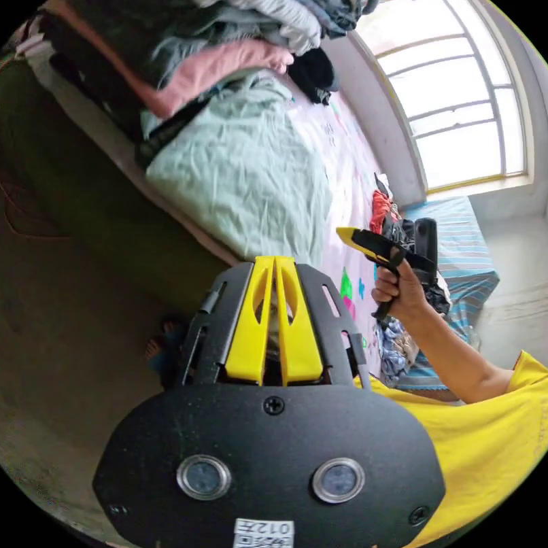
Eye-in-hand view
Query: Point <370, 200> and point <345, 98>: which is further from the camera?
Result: Point <345, 98>
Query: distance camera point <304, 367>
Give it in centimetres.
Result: 6.6 centimetres
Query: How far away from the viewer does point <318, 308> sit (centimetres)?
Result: 8.6 centimetres
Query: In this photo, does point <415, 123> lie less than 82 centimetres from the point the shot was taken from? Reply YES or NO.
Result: NO
